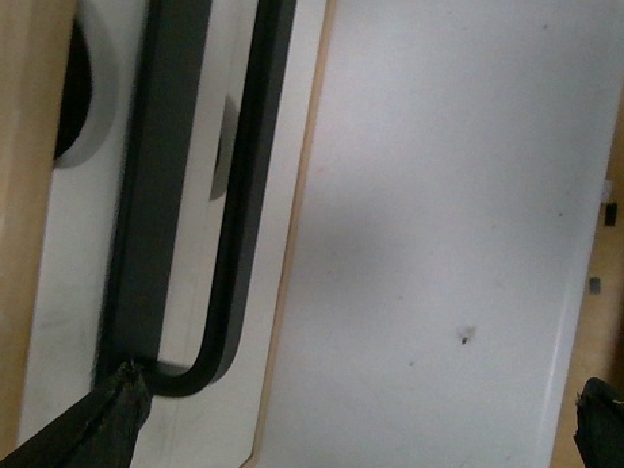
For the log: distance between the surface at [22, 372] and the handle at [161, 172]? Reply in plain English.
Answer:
6.3 centimeters or so.
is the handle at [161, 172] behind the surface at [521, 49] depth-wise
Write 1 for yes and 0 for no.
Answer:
0
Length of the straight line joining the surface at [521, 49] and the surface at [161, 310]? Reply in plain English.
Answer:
I get 22.7 centimeters.
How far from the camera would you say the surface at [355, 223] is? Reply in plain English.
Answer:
It's about 30.5 centimeters away.
